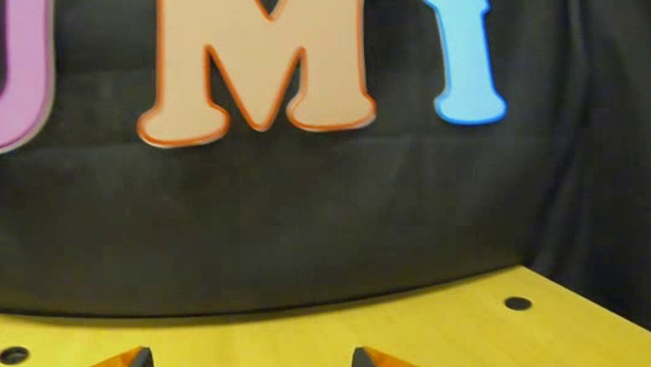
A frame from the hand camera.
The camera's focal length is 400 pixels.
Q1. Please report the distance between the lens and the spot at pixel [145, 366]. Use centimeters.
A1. It's about 12.0 centimeters away.

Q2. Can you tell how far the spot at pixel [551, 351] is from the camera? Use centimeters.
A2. The depth is 46.4 centimeters.

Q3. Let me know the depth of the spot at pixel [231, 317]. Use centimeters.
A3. That's 58.0 centimeters.

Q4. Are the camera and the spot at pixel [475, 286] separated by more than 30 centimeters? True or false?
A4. true

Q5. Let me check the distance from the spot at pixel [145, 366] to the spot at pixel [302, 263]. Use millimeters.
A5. That's roughly 466 millimeters.

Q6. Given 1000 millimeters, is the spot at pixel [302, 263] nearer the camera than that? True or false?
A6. true

